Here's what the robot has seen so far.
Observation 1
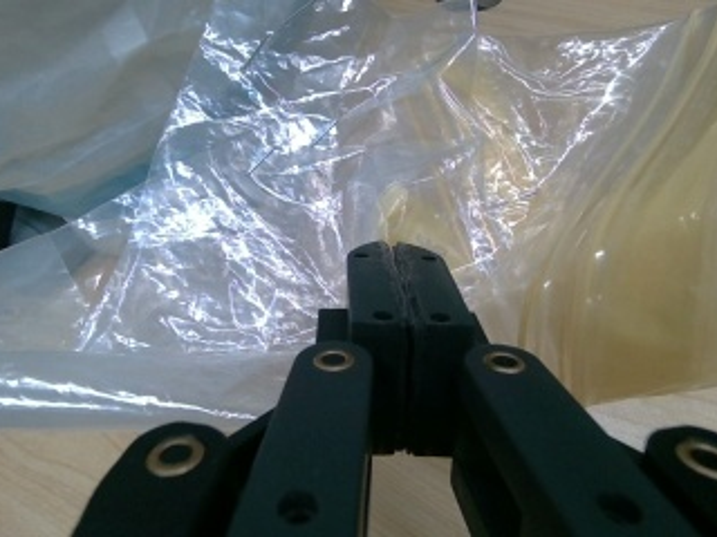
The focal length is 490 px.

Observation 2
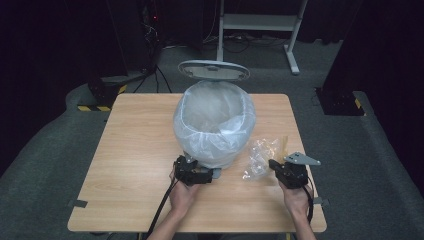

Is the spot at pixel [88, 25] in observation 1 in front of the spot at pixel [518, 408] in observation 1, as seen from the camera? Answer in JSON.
{"result": false}

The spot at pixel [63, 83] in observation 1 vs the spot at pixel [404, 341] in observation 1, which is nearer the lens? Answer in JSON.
{"result": "spot at pixel [404, 341] in observation 1"}

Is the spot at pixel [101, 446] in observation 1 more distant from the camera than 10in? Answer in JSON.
{"result": false}

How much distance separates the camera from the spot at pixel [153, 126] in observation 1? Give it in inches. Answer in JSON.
{"result_in": 6.5}

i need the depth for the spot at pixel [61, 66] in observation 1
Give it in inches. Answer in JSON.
{"result_in": 5.4}

